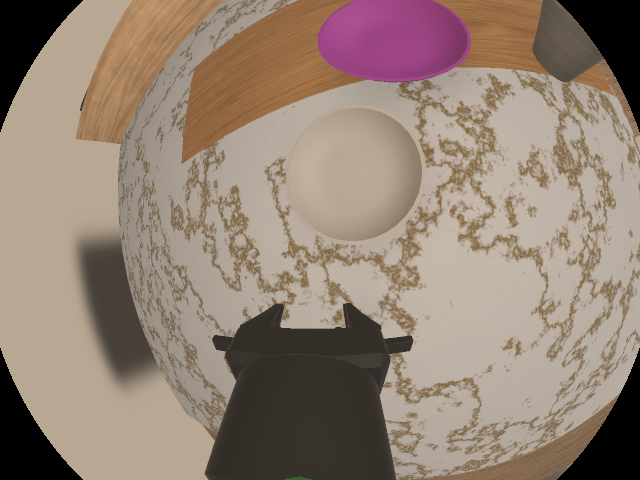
What is the vertical displacement of the bowl at (394, 40) from the gripper axis in the tool frame?
A) 246 millimetres down
B) 246 millimetres up
B

vertical offset, wrist-cam image, gripper line to the point at (159, 232)
Report lengths in millimeters.
20 millimetres up

Q: in the gripper frame, how should the end effector translate to align with the point at (423, 133)?
A) 87 millimetres left, 140 millimetres up
B) 87 millimetres left, 140 millimetres down
C) 87 millimetres right, 140 millimetres up
D) 87 millimetres right, 140 millimetres down
C

Distance from the end of the fingers to the point at (361, 161), please.
A) 29 millimetres
B) 123 millimetres
C) 47 millimetres
D) 76 millimetres
B

Give the horizontal offset in the image from the fingertips to the bowl at (394, 40).
A) 77 millimetres right
B) 77 millimetres left
A

